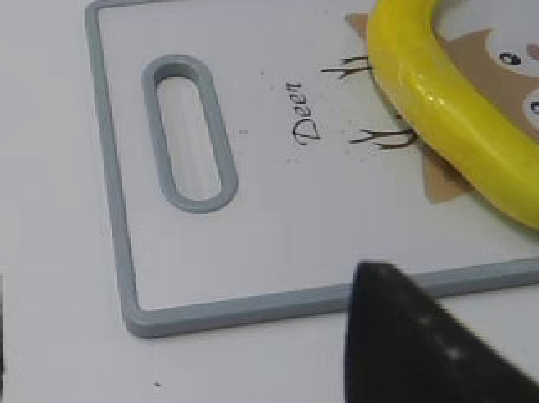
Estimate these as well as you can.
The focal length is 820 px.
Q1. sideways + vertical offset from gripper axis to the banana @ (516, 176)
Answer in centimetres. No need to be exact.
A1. Right by 16 cm, then down by 10 cm

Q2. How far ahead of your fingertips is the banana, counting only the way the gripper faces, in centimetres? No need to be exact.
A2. About 25 cm

